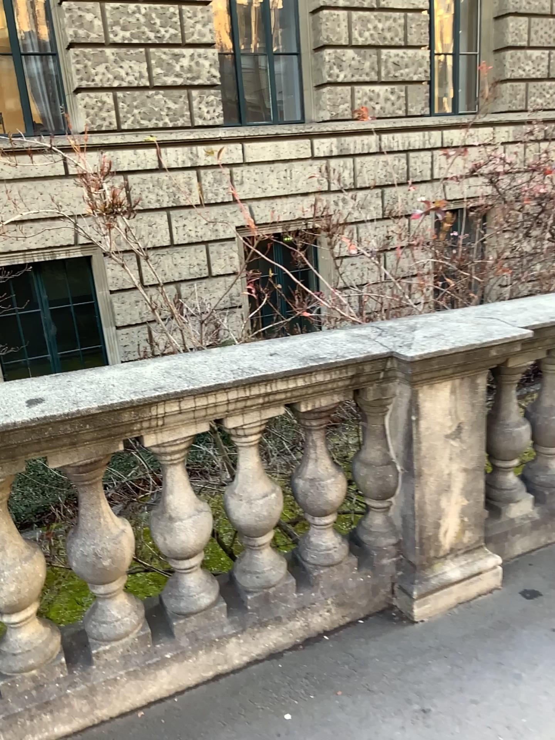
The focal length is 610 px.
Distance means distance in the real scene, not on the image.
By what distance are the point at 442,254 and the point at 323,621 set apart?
148 cm

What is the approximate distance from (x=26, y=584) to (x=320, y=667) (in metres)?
0.99

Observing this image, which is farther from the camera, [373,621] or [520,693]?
[373,621]

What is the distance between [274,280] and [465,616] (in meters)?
1.57

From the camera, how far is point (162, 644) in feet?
6.34

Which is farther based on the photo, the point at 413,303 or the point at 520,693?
the point at 413,303

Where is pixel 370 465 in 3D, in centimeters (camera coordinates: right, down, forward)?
(34, 38, 223)

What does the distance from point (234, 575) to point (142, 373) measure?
0.84 metres

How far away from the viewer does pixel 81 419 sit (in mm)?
1563

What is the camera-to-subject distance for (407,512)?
7.20ft

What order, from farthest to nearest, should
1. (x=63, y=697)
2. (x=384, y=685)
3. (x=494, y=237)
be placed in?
1. (x=494, y=237)
2. (x=384, y=685)
3. (x=63, y=697)

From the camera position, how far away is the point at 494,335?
2.02m

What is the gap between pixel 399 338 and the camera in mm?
2012

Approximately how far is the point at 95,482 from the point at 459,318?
1.38 metres

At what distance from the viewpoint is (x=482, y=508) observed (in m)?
2.51

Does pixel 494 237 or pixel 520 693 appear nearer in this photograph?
pixel 520 693

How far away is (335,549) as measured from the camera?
220 centimetres

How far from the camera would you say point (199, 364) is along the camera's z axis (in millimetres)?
1819

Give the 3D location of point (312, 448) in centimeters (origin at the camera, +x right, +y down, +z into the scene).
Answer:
(12, 29, 207)

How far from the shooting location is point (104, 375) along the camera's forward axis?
1716 millimetres

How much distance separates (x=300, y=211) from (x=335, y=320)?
37.8 inches

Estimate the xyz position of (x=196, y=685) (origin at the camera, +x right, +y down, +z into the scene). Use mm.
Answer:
(-260, 1056, 1996)

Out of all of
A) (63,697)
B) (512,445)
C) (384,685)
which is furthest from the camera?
(512,445)
